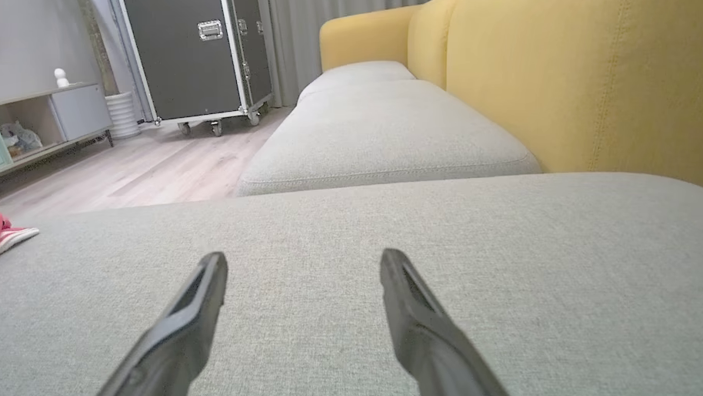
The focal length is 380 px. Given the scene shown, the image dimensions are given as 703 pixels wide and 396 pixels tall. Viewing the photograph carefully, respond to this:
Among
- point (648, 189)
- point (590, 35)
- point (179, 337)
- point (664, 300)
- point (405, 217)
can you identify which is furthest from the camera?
point (590, 35)

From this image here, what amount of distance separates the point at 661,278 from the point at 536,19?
0.643 m

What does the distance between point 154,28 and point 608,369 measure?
118.42 inches

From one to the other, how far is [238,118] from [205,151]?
0.787 metres

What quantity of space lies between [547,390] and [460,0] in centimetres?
153.4

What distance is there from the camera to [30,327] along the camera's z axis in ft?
0.844

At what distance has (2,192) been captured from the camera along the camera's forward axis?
79.41 inches

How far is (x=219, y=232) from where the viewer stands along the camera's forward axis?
38.4 centimetres

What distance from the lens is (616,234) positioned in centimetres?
34.3

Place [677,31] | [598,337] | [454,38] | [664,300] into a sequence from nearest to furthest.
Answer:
[598,337] < [664,300] < [677,31] < [454,38]

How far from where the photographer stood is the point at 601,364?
8.55 inches

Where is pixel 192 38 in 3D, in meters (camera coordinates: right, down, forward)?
(-1.078, -1.088, 2.542)

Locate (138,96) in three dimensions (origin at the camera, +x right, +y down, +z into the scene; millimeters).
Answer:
(-2149, -1037, 3672)

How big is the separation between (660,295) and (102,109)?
336.4 cm

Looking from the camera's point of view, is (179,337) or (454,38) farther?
(454,38)

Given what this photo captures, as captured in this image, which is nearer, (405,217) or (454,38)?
(405,217)

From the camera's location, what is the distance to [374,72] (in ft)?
6.985

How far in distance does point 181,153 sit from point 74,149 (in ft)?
4.270

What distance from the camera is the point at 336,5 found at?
3.561 meters

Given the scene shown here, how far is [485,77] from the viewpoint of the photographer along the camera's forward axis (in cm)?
110.2

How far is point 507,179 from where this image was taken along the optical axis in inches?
19.99

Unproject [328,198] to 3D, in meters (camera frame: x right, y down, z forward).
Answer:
(-0.028, 0.001, 0.467)
